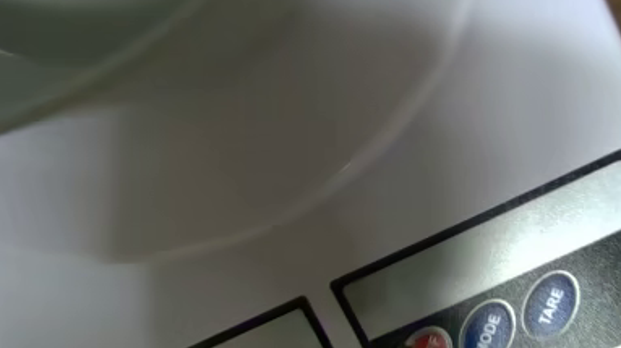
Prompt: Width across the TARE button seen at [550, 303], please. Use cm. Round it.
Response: 1 centimeter

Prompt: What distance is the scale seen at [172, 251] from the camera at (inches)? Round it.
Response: 4 inches

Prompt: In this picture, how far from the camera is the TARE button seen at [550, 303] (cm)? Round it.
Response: 11 centimeters

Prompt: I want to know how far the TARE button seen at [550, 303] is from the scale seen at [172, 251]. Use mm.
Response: 77 millimeters

